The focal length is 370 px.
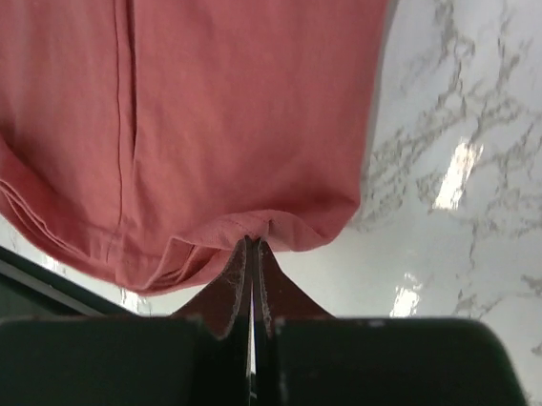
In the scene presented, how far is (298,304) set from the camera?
0.280ft

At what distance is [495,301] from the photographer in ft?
0.55

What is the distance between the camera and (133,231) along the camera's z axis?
216 millimetres

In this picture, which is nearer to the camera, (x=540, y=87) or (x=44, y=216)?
(x=540, y=87)

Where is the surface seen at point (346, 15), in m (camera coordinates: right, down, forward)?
(0.032, -0.078, 0.155)

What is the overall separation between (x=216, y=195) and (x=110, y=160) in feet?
0.22

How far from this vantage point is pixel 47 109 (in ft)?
0.72

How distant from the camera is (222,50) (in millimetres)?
174

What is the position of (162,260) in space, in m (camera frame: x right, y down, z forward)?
(-0.060, 0.032, 0.203)

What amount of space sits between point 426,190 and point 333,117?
52mm

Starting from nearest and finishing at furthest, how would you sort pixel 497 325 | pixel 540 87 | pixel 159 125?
pixel 540 87, pixel 497 325, pixel 159 125

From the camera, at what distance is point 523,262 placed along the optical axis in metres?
0.16

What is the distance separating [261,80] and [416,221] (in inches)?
3.79

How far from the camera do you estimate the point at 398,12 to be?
0.502 feet

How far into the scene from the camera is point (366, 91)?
0.533ft

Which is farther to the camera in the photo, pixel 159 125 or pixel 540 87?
pixel 159 125

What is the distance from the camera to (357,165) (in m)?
0.17

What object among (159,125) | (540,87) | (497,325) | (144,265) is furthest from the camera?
(144,265)

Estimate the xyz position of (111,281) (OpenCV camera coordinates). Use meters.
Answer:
(-0.101, 0.050, 0.233)

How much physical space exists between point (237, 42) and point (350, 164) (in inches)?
3.04

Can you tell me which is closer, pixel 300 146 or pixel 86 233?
pixel 300 146

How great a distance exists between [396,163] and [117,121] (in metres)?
0.15

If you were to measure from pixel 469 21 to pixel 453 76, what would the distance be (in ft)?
0.07
